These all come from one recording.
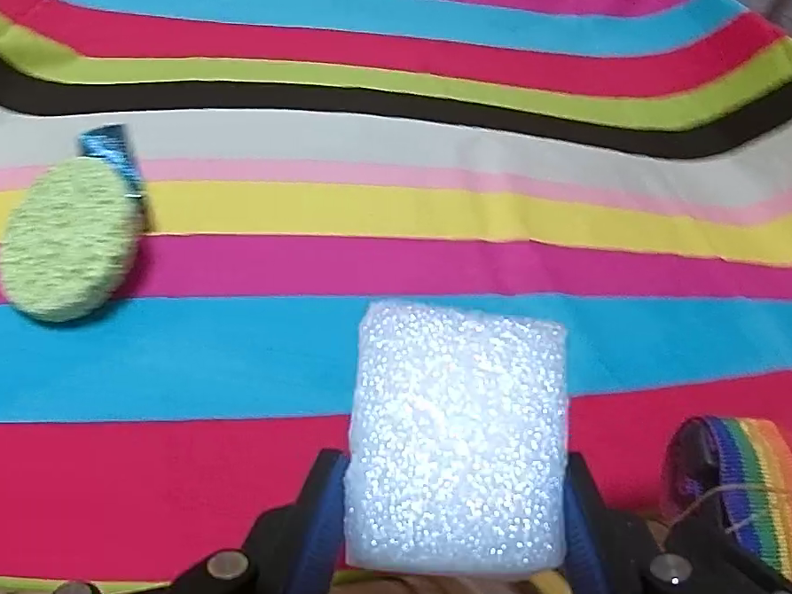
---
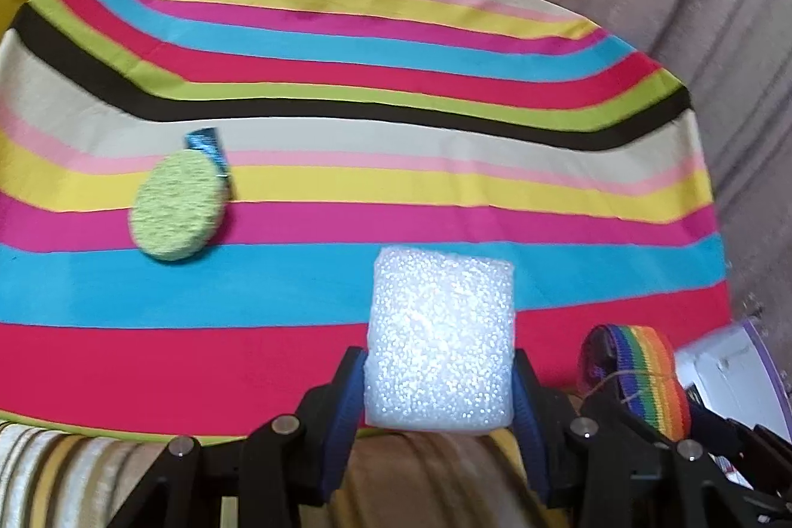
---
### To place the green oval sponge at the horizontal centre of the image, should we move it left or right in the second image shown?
right

